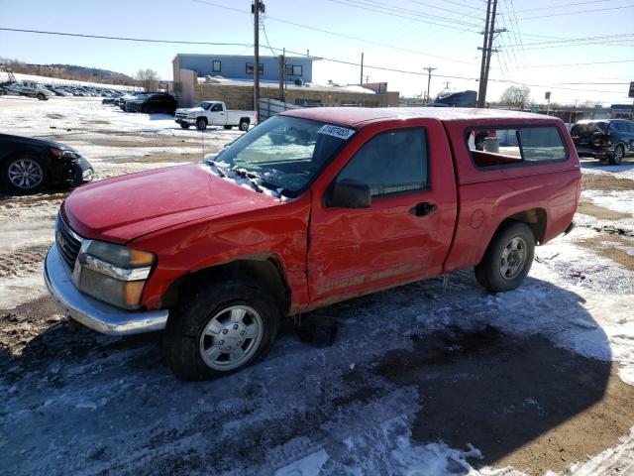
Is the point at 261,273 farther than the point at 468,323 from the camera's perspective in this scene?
No

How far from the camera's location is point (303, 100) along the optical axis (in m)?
42.6

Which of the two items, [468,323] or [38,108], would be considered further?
[38,108]

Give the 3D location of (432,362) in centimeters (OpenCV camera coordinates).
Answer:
(89, 96, 353)

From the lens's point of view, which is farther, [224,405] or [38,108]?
[38,108]

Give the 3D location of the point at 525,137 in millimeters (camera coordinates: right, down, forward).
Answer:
(2136, -1030, 4680)

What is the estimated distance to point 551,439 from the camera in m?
2.78

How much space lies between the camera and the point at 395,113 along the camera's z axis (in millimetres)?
3912

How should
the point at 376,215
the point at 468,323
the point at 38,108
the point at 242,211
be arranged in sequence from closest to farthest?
the point at 242,211 → the point at 376,215 → the point at 468,323 → the point at 38,108

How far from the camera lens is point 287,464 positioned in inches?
98.2

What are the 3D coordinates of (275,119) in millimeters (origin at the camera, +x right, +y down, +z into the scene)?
(-398, -1147, 4426)

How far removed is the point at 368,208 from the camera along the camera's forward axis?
11.1 ft

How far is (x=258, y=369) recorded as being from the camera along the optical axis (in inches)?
130

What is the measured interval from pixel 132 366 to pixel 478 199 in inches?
124

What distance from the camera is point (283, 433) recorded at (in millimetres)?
2721

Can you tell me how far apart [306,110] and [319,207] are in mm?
1503

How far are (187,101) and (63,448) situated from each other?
148 ft

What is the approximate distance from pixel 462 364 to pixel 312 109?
2.57 meters

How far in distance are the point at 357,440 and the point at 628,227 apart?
23.5ft

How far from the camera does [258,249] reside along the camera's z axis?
2988 millimetres

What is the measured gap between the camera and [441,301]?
15.0 ft

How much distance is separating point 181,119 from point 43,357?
2593cm

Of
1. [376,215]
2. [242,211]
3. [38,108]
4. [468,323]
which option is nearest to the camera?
[242,211]
